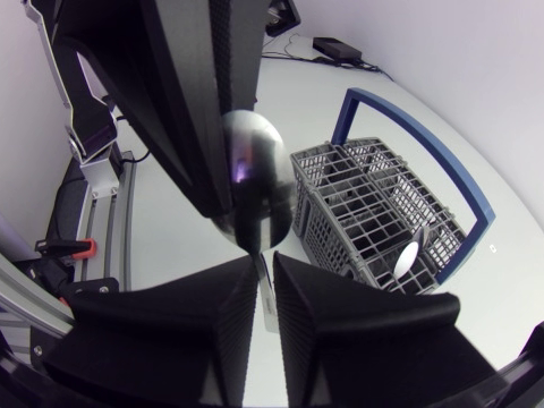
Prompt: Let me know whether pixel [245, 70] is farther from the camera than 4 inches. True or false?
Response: False.

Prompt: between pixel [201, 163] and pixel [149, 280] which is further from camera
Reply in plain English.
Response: Pixel [149, 280] is further away.

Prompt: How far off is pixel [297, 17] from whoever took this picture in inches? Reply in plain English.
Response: The camera is 4.5 inches from pixel [297, 17].

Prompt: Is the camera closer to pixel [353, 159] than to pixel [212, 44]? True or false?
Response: False.

